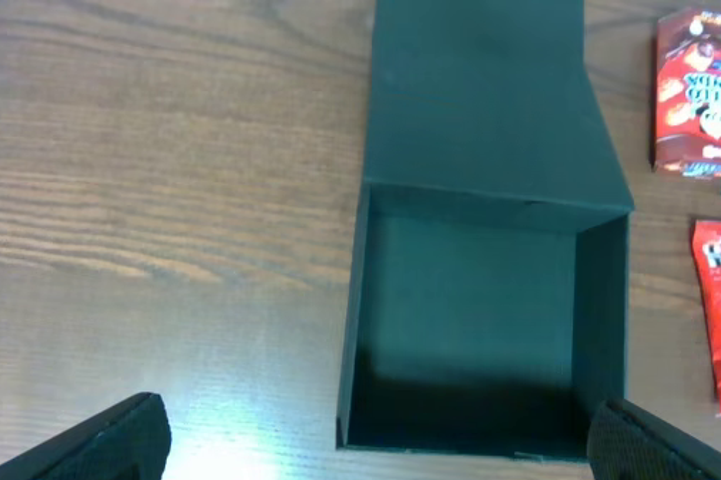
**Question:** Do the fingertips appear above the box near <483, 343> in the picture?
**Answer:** no

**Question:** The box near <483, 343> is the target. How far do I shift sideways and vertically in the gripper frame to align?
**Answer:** right 92 mm, then down 169 mm

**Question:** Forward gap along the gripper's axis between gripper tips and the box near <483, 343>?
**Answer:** 252 mm

